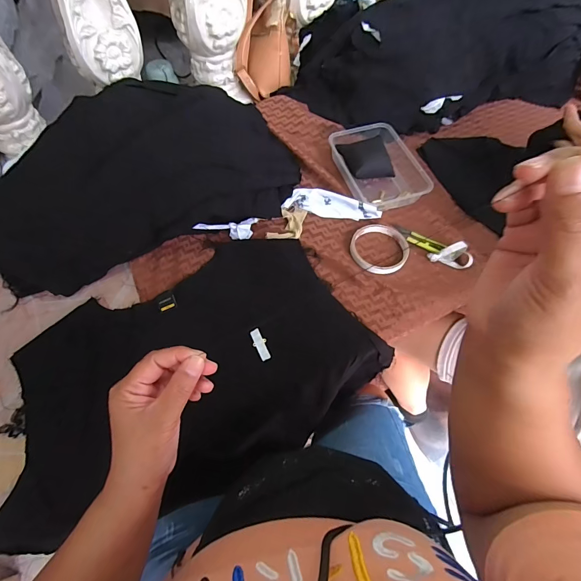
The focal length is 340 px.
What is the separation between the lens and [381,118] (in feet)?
2.151

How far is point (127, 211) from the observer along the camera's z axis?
0.486 m

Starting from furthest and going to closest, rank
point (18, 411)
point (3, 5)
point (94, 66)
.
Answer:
point (3, 5), point (94, 66), point (18, 411)

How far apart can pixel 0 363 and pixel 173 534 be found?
33.4 cm

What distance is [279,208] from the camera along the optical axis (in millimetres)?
550

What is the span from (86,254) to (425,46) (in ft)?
2.225

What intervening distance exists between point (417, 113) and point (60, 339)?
2.303ft

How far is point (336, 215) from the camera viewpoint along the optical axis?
569mm

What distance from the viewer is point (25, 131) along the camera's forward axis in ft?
1.789

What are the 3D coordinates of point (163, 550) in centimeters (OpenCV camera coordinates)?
(-17.0, 34.4, 43.4)

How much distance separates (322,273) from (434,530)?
321 mm

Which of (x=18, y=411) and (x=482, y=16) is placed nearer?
(x=18, y=411)

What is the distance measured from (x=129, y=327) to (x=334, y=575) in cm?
37.0

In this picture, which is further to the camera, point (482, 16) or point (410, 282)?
point (482, 16)

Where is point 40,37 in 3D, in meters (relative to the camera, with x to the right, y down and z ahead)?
(-0.600, -0.606, 0.757)

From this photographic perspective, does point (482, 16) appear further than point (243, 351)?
Yes

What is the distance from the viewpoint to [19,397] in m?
0.405

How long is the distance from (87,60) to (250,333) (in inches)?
20.05

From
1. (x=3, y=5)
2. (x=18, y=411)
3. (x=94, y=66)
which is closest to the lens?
(x=18, y=411)

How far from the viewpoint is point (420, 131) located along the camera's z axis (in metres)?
0.700

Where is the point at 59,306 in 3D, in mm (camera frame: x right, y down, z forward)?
(-343, 24, 470)

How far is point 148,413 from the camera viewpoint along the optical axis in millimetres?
248

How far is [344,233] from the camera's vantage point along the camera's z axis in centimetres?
55.5
